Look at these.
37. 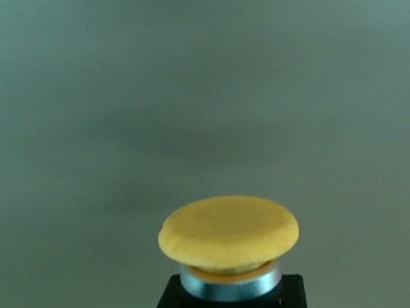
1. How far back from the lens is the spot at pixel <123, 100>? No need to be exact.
14 inches.
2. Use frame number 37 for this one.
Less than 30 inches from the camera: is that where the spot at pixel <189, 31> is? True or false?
True.
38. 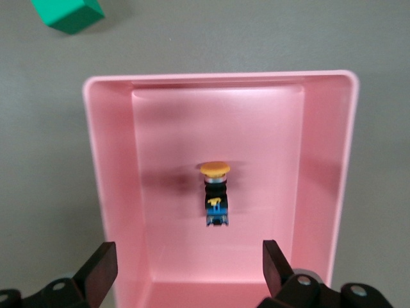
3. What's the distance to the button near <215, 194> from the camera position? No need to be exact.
13 inches.
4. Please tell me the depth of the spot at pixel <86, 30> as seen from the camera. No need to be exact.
12 inches.
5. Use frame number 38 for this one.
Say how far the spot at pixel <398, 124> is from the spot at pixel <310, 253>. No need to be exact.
8 inches.
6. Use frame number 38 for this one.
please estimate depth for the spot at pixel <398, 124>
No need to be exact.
13 inches.
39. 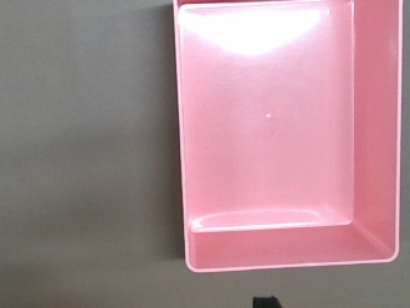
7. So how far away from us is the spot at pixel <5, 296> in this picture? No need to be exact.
25 inches.
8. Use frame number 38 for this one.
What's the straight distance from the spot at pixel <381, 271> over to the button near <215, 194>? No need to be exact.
12 inches.
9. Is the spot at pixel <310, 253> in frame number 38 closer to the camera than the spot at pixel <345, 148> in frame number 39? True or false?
True.
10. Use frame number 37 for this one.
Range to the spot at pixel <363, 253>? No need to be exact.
15 inches.
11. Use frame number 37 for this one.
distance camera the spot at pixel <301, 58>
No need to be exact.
13 inches.
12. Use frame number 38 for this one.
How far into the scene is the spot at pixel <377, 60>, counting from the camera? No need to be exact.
12 inches.
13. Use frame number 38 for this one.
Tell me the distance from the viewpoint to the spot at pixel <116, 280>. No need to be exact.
11 inches.
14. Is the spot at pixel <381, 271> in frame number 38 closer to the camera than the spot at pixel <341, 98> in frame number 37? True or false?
False.
